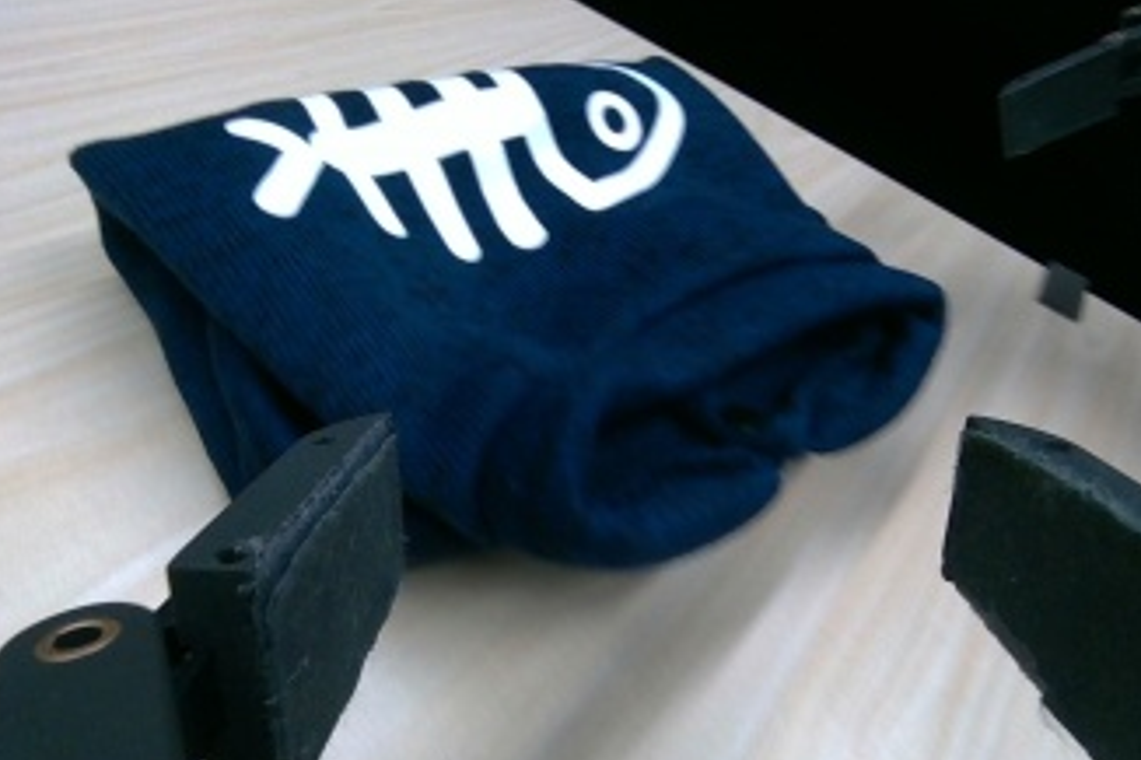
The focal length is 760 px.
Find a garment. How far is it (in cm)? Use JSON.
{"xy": [512, 257], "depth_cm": 21.1}
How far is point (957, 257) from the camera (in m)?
0.363
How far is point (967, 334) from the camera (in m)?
0.315
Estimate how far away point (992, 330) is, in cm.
32.4
